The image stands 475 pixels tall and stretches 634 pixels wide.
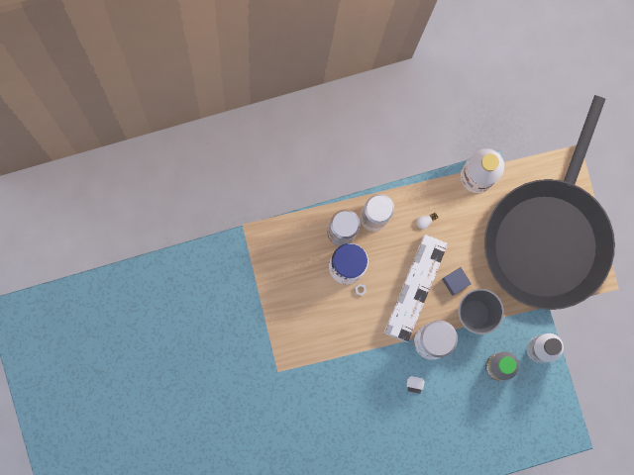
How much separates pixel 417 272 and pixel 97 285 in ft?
1.915

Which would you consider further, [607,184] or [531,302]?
[607,184]

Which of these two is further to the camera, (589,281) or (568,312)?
(568,312)

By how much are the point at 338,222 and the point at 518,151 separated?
1040 millimetres

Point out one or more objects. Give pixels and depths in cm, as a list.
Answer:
- box [415, 288]: 294.6 cm
- bottle [481, 170]: 286.4 cm

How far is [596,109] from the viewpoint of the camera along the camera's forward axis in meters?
2.959

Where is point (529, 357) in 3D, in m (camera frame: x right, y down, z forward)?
(0.390, 0.221, 2.978)

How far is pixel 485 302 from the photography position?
9.726ft

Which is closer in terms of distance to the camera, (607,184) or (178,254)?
(178,254)

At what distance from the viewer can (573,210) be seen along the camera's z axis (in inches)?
118.33

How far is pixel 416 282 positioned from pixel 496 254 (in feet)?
0.541

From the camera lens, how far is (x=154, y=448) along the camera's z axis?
2934 millimetres

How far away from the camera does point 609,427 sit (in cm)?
372.4

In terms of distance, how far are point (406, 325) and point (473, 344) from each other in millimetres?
135

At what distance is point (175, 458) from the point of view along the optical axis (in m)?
2.934

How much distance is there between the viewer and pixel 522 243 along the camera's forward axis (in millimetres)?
2995

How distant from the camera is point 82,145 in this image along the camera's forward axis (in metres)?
3.671

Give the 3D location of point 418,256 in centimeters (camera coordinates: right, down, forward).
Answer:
(18.5, 3.5, 295.2)
